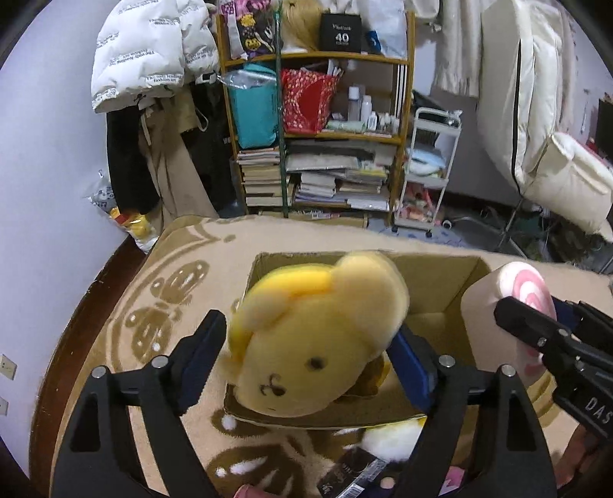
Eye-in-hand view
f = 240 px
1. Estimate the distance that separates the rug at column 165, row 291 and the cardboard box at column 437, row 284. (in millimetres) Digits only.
397
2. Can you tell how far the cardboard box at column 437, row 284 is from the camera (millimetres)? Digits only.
242
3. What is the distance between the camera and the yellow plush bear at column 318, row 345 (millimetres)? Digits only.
84
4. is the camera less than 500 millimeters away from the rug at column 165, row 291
Yep.
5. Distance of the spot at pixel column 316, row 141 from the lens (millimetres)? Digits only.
903
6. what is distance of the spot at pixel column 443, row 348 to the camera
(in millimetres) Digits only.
245
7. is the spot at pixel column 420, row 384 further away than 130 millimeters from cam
Nope.
